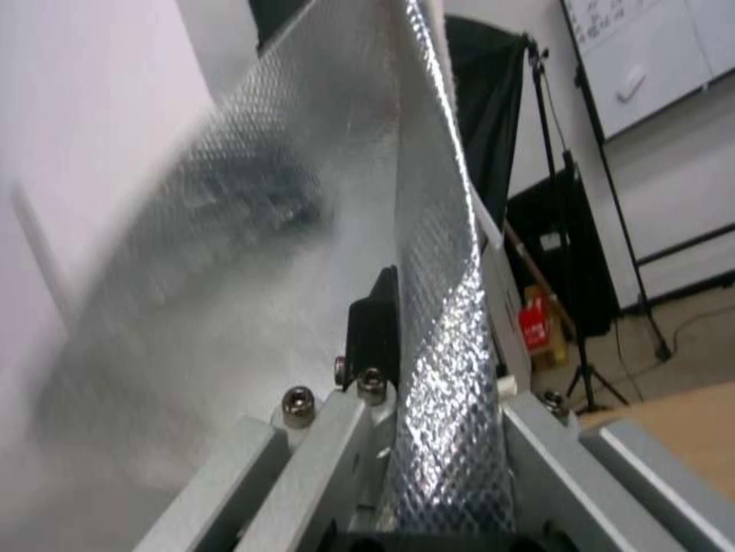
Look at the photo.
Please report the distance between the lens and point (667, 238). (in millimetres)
Maybe 2232mm.
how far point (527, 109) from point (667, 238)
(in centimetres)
~103.3cm
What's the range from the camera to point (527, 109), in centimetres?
Point (527, 109) sits about 221.1cm away.
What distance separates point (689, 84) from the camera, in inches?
I'd estimate 70.1in.
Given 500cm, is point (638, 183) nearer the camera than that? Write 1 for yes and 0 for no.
1
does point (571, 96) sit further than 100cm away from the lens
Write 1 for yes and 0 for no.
1
